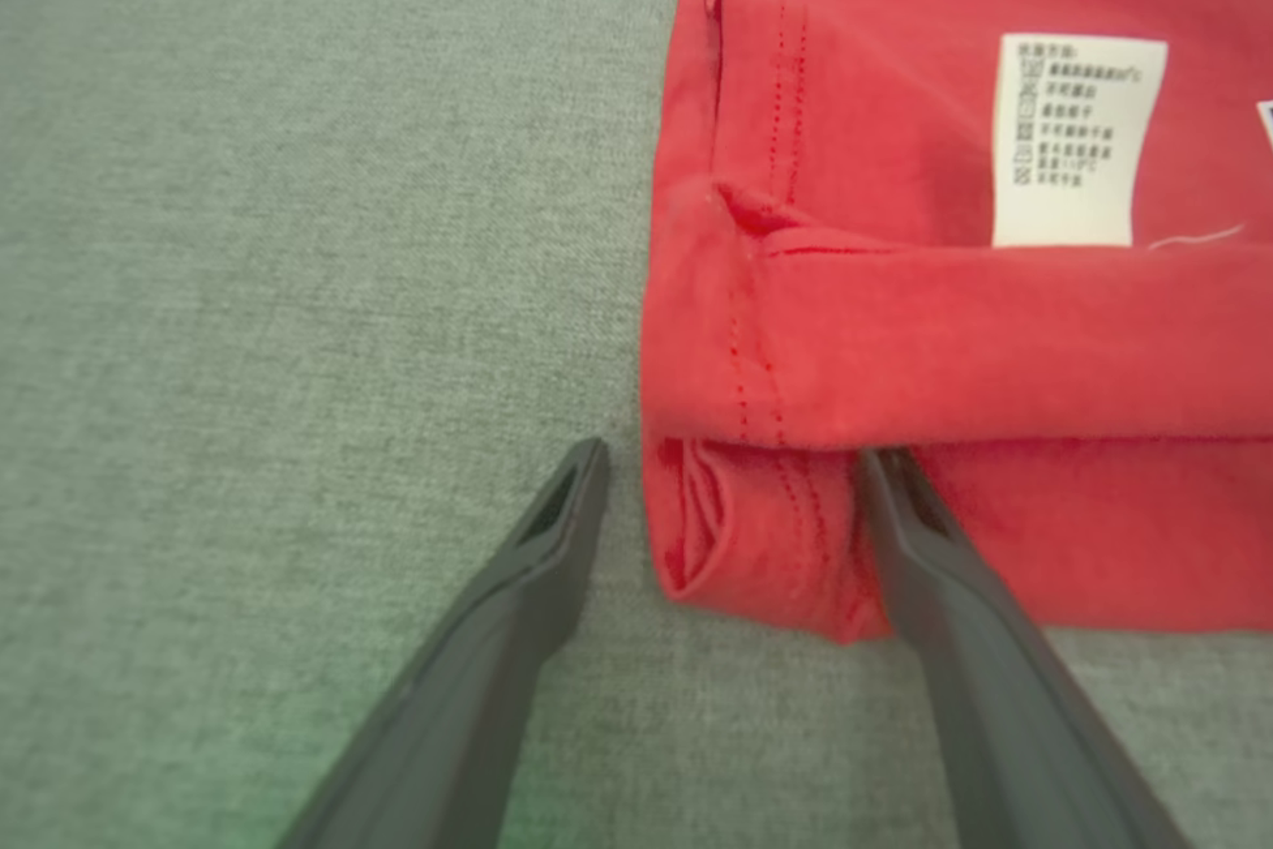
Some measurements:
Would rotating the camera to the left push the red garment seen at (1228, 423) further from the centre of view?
yes

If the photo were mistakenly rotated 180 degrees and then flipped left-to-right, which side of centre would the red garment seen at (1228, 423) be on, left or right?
right

